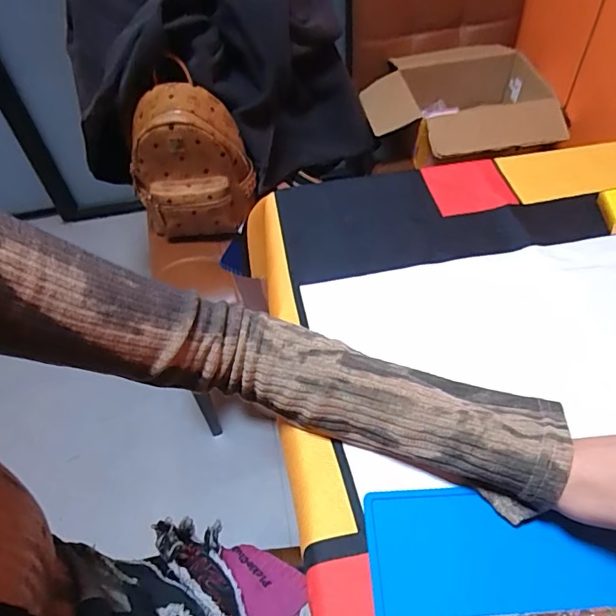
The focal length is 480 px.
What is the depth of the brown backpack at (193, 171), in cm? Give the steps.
Edge pixels: (188, 82), (188, 239)
Real size ~ 29.3 cm
Size in pixels = 239 - 82 = 157 px
Distance from the camera = focal length * real size / size in pixels = 480 * 29.3 / 157 = 89.6 cm
